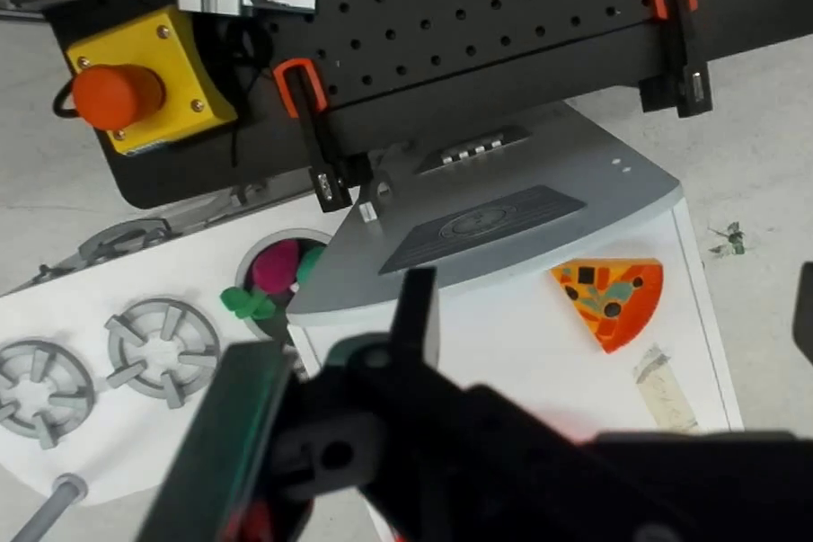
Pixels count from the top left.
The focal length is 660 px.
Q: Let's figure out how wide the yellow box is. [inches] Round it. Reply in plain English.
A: The true width of the yellow box is 3 inches.
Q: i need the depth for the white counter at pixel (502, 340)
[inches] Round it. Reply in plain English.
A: The white counter is at a depth of 16 inches.
